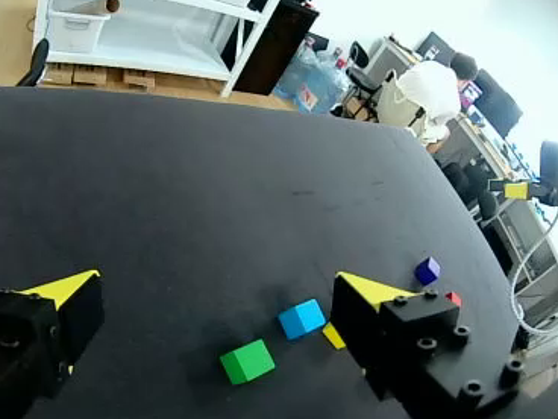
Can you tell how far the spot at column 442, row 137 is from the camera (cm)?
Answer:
Roughly 221.1 centimetres from the viewpoint.
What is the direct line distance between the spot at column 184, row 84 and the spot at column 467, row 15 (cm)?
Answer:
~334.3 centimetres
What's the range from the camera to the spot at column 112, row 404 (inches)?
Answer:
It's about 7.6 inches away.
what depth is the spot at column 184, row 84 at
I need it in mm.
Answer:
Looks like 1770 millimetres.
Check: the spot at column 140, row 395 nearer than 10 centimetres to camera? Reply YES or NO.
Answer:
NO
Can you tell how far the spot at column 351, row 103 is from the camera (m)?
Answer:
Around 2.611 metres.
